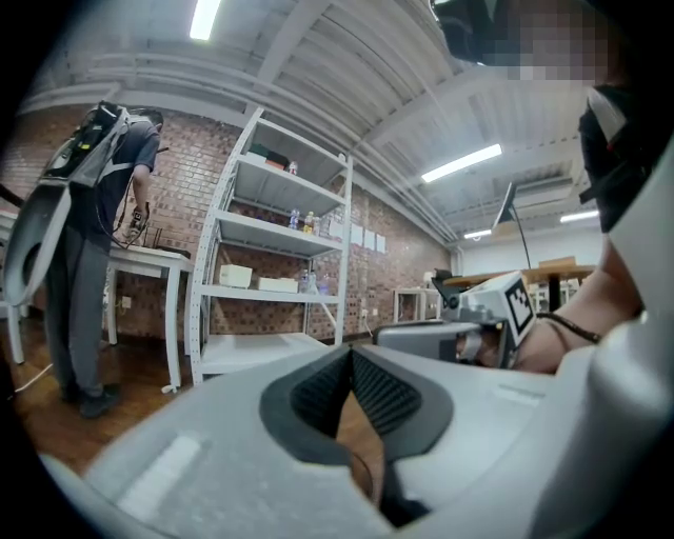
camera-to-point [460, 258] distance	4.32 metres
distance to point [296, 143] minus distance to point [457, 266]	-3.28 metres
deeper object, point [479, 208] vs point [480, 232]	point [480, 232]
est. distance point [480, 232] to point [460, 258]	1.12 metres
